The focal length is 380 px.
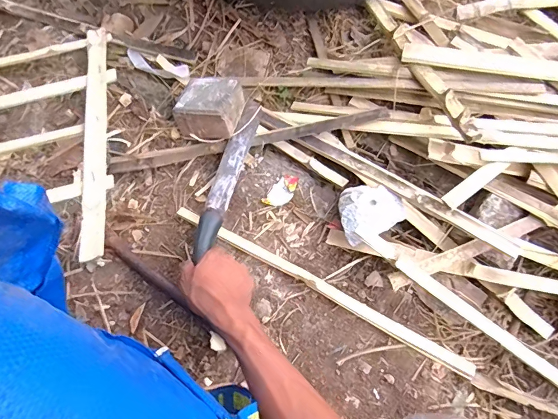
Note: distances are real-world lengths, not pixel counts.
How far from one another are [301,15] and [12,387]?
2.547 ft

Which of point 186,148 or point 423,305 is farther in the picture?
point 186,148

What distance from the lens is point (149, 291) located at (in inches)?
23.65

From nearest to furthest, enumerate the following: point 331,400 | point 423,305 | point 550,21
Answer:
point 331,400
point 423,305
point 550,21

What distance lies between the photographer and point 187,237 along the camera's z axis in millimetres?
642

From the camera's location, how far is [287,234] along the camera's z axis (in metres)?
0.652

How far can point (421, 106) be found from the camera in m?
0.664

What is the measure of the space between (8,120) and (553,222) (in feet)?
3.089

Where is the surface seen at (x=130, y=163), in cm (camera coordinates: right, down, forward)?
(-26.4, -8.2, 68.4)

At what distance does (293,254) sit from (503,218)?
1.121ft

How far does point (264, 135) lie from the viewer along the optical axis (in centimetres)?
69.1

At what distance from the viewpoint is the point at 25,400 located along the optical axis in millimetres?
193

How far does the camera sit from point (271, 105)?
2.476 ft

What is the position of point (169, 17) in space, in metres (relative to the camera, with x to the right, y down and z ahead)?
(-0.234, -0.410, 0.822)

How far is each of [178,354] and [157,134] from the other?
386 mm

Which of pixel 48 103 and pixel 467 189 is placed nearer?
pixel 467 189

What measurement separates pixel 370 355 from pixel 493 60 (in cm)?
52.5

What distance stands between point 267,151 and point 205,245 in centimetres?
24.8

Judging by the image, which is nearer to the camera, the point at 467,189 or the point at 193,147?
the point at 467,189

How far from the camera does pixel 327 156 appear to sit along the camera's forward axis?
2.230 ft

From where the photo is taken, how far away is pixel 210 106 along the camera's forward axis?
0.652m

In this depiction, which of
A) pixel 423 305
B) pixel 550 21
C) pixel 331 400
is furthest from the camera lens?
pixel 550 21

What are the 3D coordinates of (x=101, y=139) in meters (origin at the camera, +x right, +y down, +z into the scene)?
(-0.285, -0.113, 0.616)
